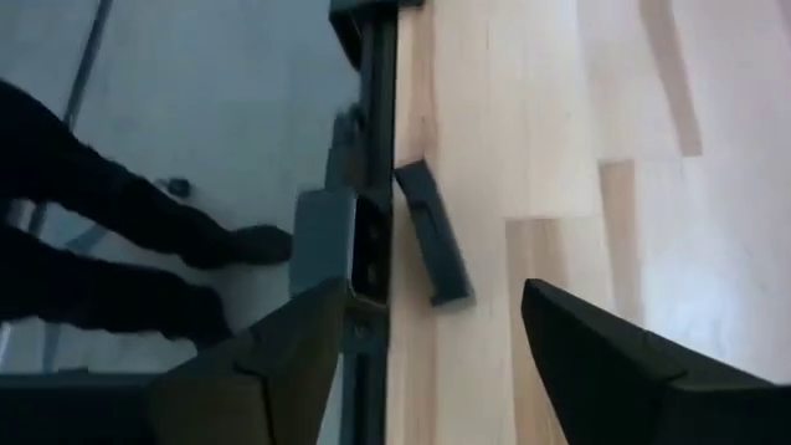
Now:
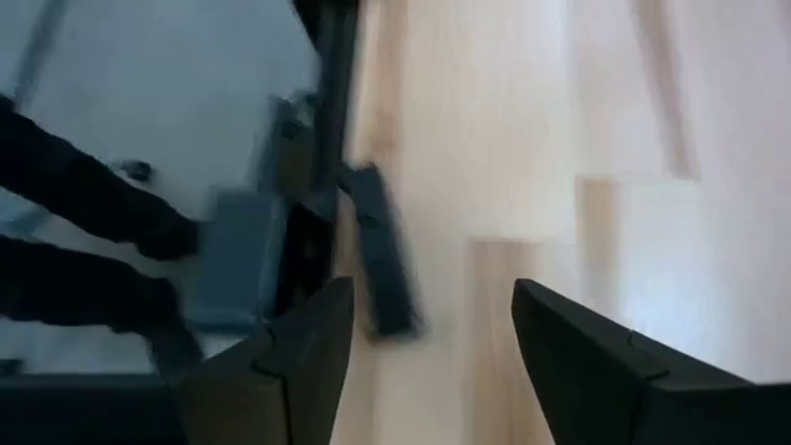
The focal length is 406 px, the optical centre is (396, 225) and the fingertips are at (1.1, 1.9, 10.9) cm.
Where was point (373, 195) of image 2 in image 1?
[425, 185]
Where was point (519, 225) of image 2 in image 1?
[548, 204]
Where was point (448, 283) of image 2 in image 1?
[489, 257]
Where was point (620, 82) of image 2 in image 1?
[632, 74]
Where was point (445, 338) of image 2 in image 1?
[489, 305]
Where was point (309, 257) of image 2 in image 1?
[375, 241]
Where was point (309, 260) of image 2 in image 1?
[375, 243]
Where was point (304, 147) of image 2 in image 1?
[360, 151]
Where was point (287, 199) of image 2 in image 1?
[356, 194]
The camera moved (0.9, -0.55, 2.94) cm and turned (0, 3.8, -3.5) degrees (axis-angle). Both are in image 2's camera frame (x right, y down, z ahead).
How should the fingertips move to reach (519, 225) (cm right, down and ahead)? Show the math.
Match in image 1: (548, 204)
Lens distortion: small, but the parallax is too slight for a reliable depth
Depth by eye ≈ 16.0 cm
Right of the camera = (x - centre x) × depth / focal length = (519 - 396) × 16.0 / 406 = 4.8 cm
Down from the camera = (y - centre y) × depth / focal length = (225 - 225) × 16.0 / 406 = 0.0 cm
Offset = (right, down, depth) - fingertips = (4.8, 0.0, 16.0) - (1.1, 1.9, 10.9) = (3.7, -1.9, 5.1) cm
Between the fingers? no
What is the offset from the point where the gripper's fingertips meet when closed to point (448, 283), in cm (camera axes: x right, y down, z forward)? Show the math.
Match in image 1: (489, 257)
Lens distortion: small
With the camera's turn undone = (489, 257) rotated by (0, -3.8, 3.5) degrees = (459, 261)
Parallax in y = 261 - 283 = -22 px
Pixels from centre = 261 - 225 = 36 px
Depth = (focal length × move down - pixels from centre × move ahead) / parallax = (406 × (-0.55) - 36 × 2.94) / (-22) = (-223.3 - 105.84) / (-22) = -329.14 / (-22) = 15.0 cm
Right of the camera = (x - centre x) × depth / focal length = (448 - 396) × 15.0 / 406 = 1.9 cm
Down from the camera = (y - centre y) × depth / focal length = (283 - 225) × 15.0 / 406 = 2.1 cm
Offset = (right, down, depth) - fingertips = (1.9, 2.1, 15.0) - (1.1, 1.9, 10.9) = (0.8, 0.2, 4.1) cm
Between the fingers? no
